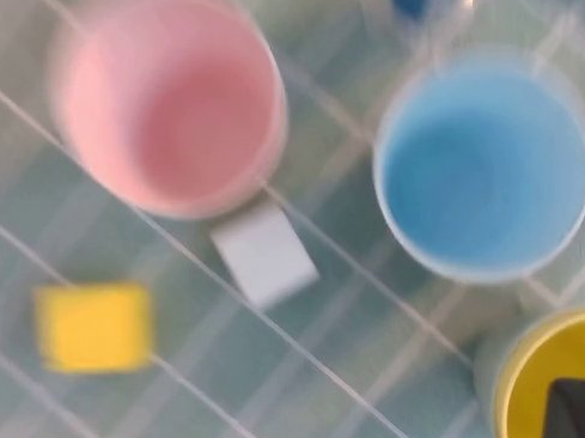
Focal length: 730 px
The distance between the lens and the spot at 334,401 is 34.8 centimeters.
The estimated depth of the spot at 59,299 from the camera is 31.7 centimeters.
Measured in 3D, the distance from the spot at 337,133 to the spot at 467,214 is 7.3 centimeters.
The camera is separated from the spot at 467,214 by 33.7 centimeters.
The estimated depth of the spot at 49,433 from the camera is 35.6 centimeters.
